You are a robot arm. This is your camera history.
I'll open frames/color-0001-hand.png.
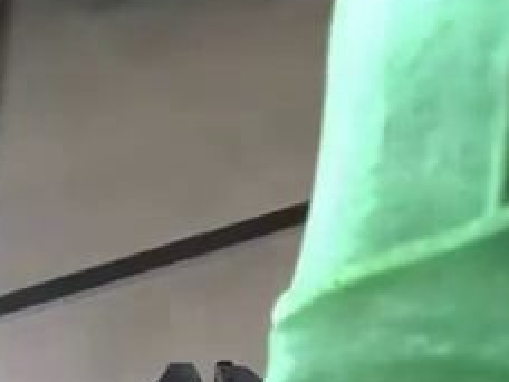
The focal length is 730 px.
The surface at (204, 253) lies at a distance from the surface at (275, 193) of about 0.24 m.
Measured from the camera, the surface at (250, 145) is 2.01 m away.
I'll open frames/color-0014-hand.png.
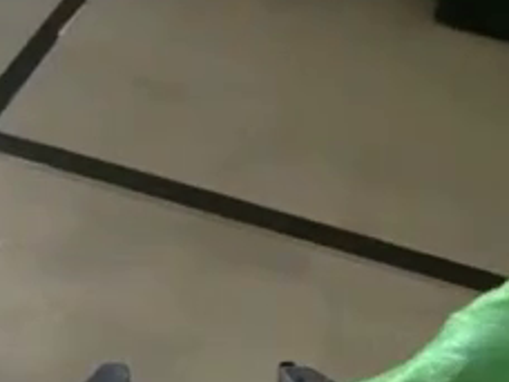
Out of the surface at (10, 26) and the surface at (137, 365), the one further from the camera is the surface at (10, 26).
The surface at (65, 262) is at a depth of 1.50 m.
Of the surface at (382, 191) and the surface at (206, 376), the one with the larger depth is the surface at (382, 191).
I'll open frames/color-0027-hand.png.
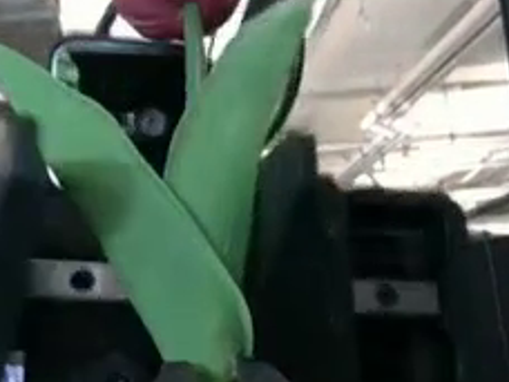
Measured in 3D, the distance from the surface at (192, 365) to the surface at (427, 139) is 5.08 m.
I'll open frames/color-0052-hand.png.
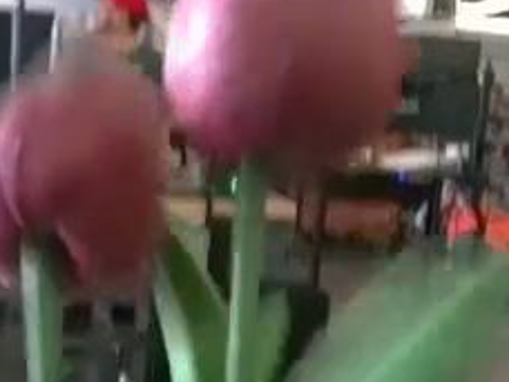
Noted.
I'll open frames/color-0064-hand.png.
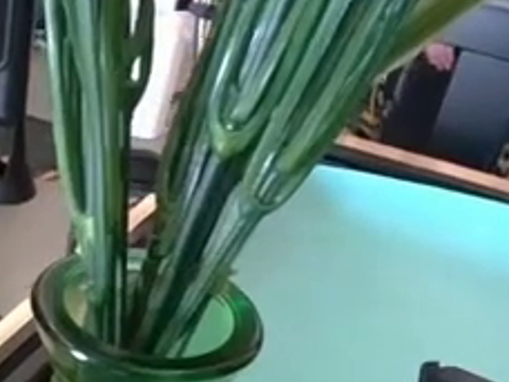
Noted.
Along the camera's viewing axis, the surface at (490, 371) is 0.36 m out.
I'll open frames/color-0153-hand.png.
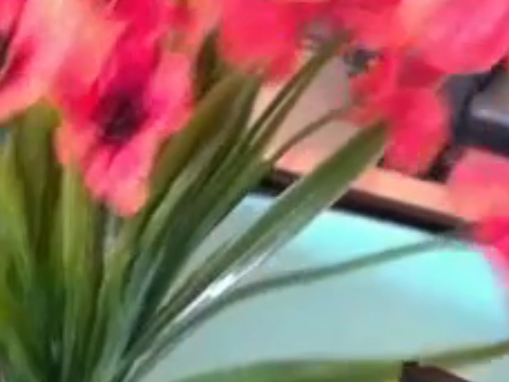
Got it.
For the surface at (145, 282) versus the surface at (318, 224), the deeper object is the surface at (318, 224).
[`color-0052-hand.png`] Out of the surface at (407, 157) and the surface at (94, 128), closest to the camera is the surface at (94, 128).
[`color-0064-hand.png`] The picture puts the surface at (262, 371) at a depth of 0.31 m.
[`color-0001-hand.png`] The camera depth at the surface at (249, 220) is 1.81 m.
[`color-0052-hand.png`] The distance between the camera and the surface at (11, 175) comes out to 0.10 m.
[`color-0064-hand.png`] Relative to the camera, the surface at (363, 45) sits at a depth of 0.10 m.
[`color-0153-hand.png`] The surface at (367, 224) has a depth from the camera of 0.63 m.
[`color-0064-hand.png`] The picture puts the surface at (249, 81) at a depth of 0.10 m.
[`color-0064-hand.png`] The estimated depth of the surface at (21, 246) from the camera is 2.04 m.
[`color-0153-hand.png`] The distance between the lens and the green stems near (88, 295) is 0.18 m.
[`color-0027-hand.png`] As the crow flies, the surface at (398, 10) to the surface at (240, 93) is 4.05 m.
